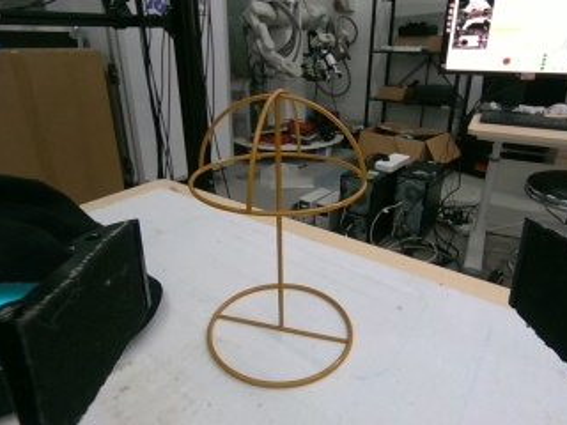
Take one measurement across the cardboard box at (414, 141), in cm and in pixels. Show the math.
Real span ≈ 64.8 cm
Edges: (360, 138), (456, 145)
Span in pixels = √((456 - 360)² + (145 - 138)²) = 96 px
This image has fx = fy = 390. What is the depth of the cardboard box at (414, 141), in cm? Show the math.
Depth = focal length × real span / span in pixels = 390 × 64.8 / 96 = 263.2 cm
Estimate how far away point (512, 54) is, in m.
1.460
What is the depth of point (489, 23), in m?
1.465
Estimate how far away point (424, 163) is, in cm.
189.6
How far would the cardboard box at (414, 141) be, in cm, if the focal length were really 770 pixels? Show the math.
Depth = focal length × real span / span in pixels = 770 × 64.8 / 96 = 519.8 cm
